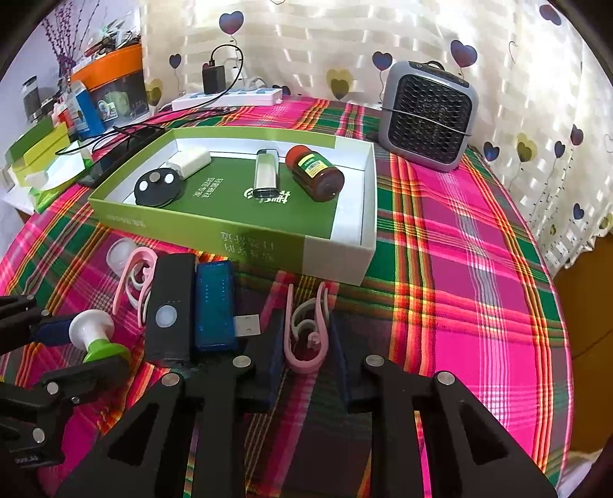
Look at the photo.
Q1. The brown bottle at (322, 180) less wide than 2.9 inches? Answer yes or no.
A1. yes

Q2. Find the distance between the pink clip at (141, 254) and the camera.
A2. It's roughly 4.9 inches from the lens.

Q3. What's the camera depth reading for the black round disc at (158, 187)?
A3. Its depth is about 6.9 inches.

Q4. depth of the silver lighter at (267, 161)
A4. The silver lighter at (267, 161) sits about 8.4 inches away.

Q5. which is deeper the grey heater at (428, 113) or the brown bottle at (322, 180)
A5. The grey heater is the farther one.

